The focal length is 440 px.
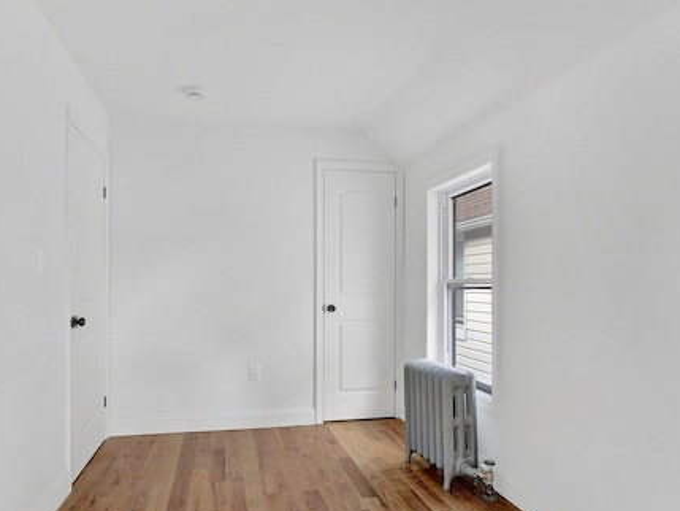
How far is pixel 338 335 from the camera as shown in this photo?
3.59m

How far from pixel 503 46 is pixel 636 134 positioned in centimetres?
76

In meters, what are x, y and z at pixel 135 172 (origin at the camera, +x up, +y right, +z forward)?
(0.62, -1.54, 3.24)

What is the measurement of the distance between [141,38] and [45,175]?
2.80 ft

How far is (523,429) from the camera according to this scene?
2.28 m

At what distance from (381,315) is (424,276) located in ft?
1.70

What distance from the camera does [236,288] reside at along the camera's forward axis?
11.1ft

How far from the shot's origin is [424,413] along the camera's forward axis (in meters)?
2.62

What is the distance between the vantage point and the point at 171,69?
257cm

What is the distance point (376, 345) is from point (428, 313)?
58cm

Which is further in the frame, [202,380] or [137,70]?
[202,380]

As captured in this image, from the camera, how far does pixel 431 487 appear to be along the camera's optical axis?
2.44 m

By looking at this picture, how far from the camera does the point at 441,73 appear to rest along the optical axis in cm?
263

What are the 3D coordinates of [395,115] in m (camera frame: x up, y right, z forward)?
(0.98, 0.37, 3.26)

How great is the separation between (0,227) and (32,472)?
42.7 inches

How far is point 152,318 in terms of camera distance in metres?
3.20

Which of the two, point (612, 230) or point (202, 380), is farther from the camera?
point (202, 380)

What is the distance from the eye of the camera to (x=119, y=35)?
2.22m

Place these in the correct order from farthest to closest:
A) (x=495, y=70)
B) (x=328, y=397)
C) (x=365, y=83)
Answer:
1. (x=328, y=397)
2. (x=365, y=83)
3. (x=495, y=70)

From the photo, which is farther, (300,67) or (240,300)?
(240,300)

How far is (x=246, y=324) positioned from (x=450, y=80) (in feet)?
7.08

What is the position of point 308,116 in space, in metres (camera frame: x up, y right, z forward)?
(1.03, -0.26, 3.40)

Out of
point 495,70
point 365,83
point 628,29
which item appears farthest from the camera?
point 365,83
